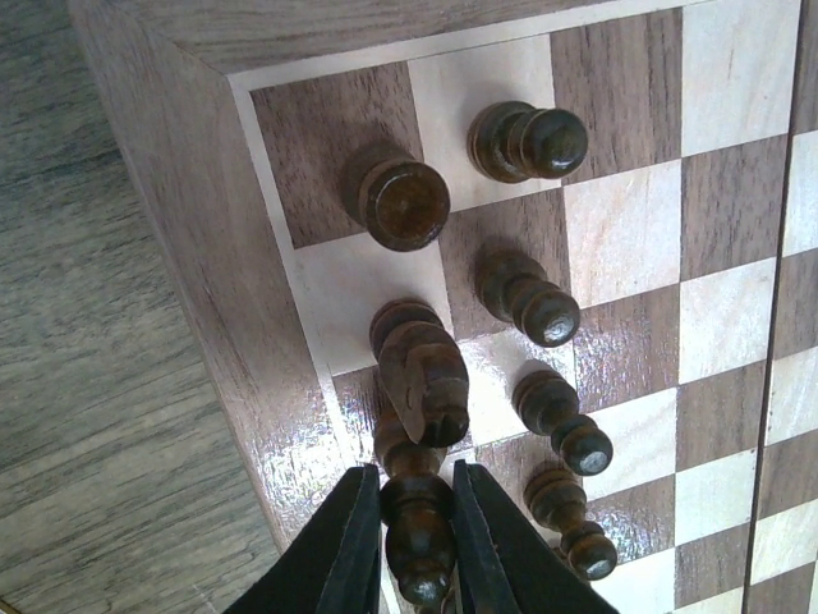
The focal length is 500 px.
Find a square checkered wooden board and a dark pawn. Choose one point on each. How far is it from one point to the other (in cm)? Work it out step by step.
Square checkered wooden board: pixel (660, 233), depth ≈ 11.9 cm
Dark pawn: pixel (546, 402), depth ≈ 11.7 cm
Difference in the image plane ≈ 4.9 cm
Depth difference = 11.9 − 11.7 = 0.2 cm
Total distance = √(difference in the image plane² + depth difference²) = √(4.9² + 0.2²) = 4.9 cm
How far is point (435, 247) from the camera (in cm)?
10.9
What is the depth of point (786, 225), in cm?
12.7
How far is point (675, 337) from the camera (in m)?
0.131
